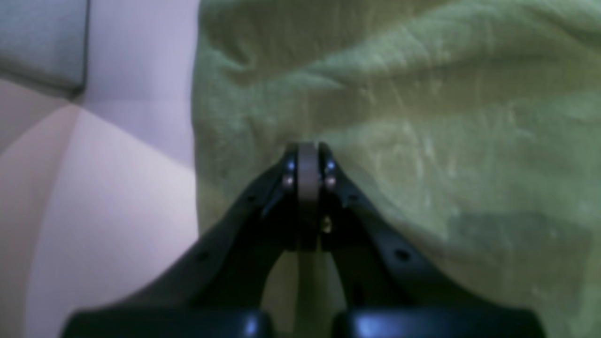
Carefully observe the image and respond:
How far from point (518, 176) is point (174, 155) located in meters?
0.164

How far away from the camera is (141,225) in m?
0.146

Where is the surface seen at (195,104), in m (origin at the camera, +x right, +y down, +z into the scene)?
(-0.060, -0.037, 0.139)

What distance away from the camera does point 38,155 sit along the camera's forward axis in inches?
7.26

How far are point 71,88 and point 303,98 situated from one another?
15.2cm

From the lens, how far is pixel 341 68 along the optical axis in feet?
0.411

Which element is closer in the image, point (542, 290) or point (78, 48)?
point (542, 290)

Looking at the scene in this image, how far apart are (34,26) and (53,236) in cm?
13.1

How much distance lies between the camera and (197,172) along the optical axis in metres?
0.136

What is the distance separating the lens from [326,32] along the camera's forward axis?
12.7 centimetres

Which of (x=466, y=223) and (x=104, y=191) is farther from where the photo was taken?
(x=104, y=191)

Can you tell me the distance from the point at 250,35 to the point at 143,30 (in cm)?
7.5

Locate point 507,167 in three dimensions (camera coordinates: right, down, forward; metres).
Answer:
(0.083, -0.002, 0.104)

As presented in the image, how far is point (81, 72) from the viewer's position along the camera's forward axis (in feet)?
0.522

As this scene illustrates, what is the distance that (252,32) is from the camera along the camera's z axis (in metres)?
0.135

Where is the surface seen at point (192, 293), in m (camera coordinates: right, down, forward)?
(-0.023, 0.025, 0.052)

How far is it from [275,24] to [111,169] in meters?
0.131

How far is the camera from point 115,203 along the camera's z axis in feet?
0.504

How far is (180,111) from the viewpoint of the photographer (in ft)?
0.467

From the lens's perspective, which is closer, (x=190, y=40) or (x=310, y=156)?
(x=310, y=156)

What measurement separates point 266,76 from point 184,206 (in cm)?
8.2
